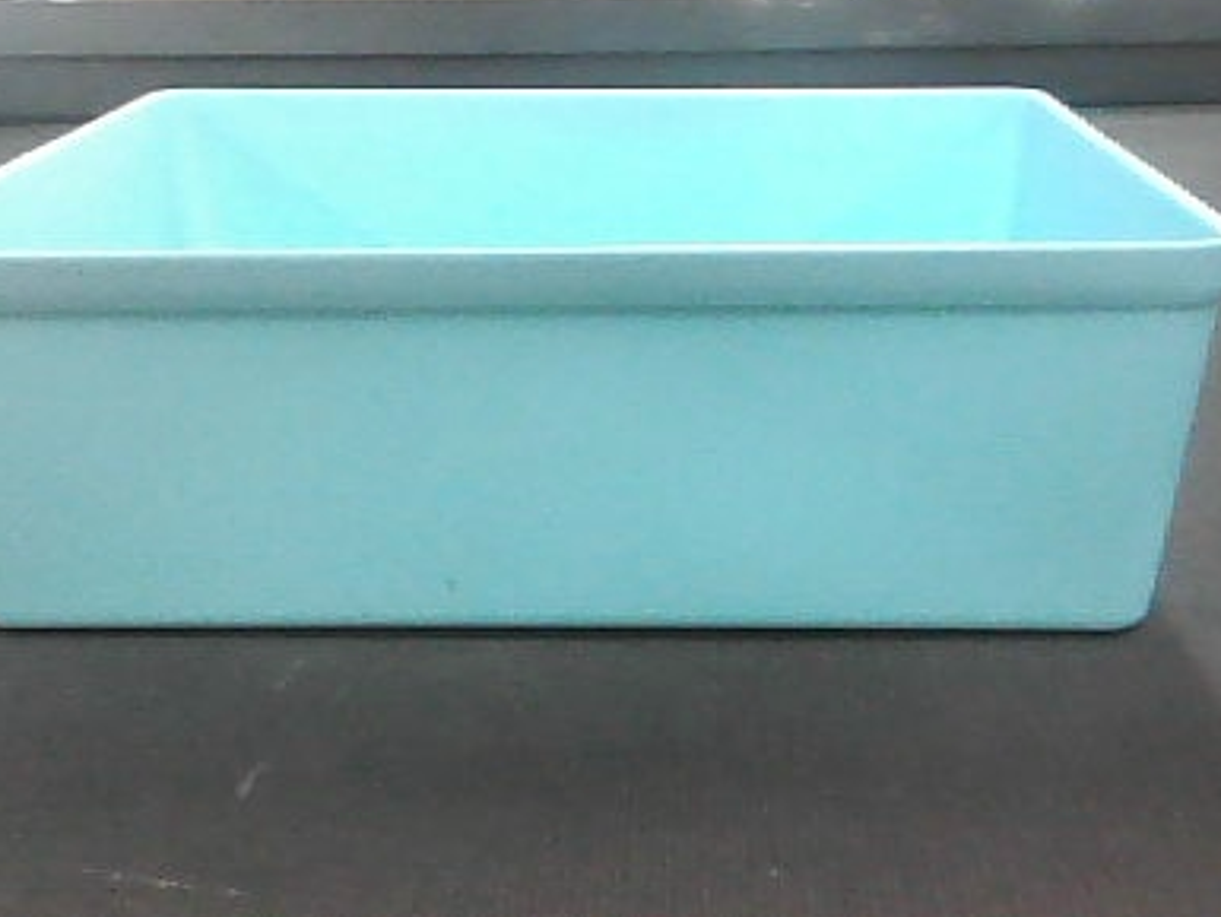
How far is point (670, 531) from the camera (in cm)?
38.2
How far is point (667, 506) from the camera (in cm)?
38.0
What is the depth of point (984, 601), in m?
0.38
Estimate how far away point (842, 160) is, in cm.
56.7
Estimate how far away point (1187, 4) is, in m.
1.06
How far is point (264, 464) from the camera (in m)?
0.38
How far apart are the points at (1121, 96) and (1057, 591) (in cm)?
80.3
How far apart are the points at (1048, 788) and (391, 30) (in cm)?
91.5
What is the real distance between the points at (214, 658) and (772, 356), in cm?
15.6
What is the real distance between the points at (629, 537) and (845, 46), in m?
0.79
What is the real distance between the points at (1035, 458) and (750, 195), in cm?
23.8
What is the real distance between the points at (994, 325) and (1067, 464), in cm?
4.0
